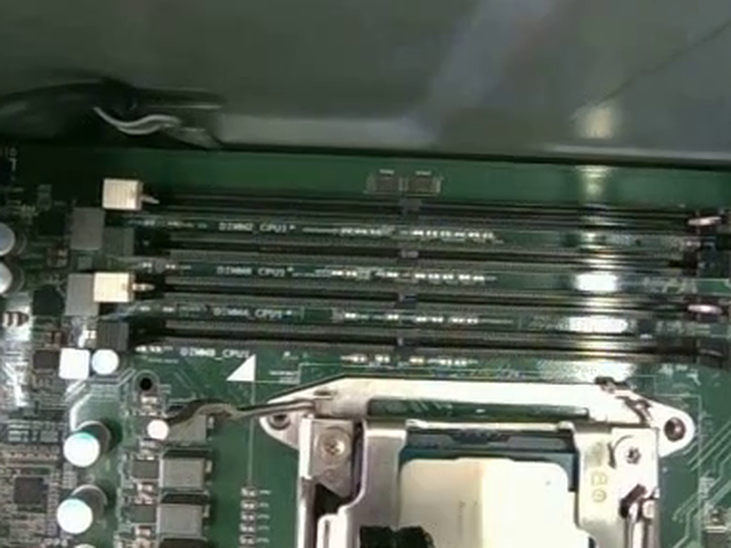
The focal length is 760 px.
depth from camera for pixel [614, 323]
Seen from the camera, pixel [614, 323] lies at a depth of 18.6 centimetres.

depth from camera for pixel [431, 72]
Seen from the camera, pixel [431, 72] lies at a depth of 12.1 centimetres.

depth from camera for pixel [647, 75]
Seen from the camera, pixel [647, 75] lies at a depth of 11.5 centimetres.

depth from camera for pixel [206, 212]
Seen from the camera, pixel [206, 212] lies at a depth of 17.9 centimetres.

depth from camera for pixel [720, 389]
Seen from the camera, pixel [720, 389] lies at a depth of 18.9 centimetres.

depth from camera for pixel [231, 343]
Seen from the camera, pixel [231, 343] lies at a depth of 18.1 centimetres.

